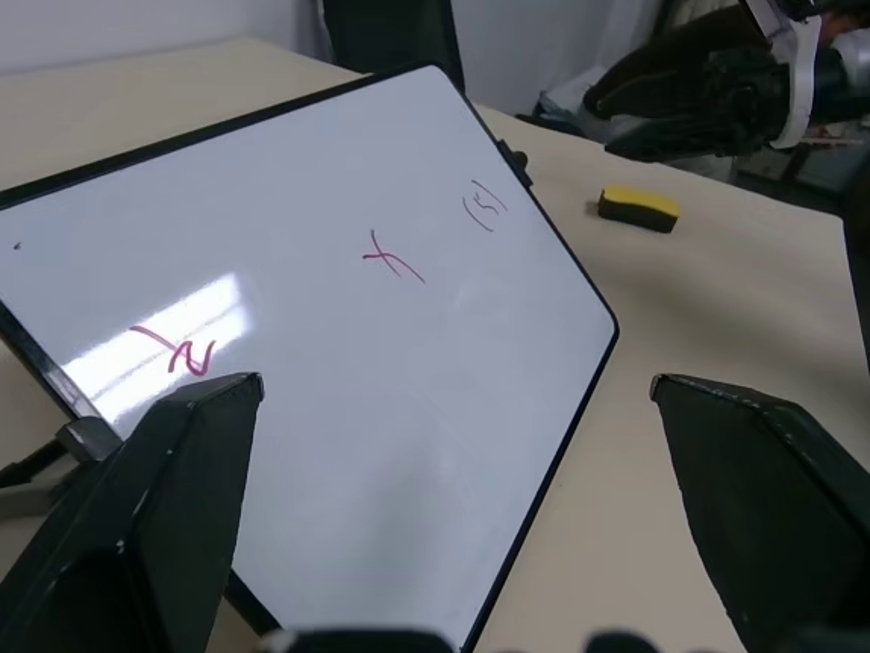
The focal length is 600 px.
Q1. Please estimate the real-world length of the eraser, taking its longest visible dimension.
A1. About 2.8 inches

